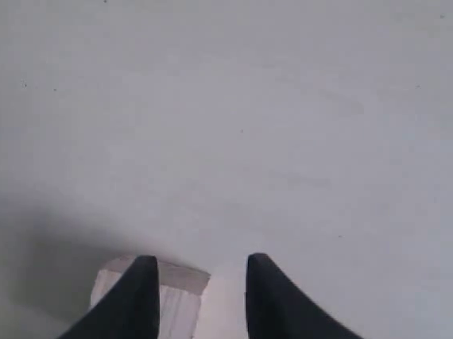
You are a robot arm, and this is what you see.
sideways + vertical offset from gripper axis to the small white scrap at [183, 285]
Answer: 0.7 cm to the left, 3.7 cm down.
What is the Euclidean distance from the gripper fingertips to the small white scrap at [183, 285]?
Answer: Around 6.4 cm.
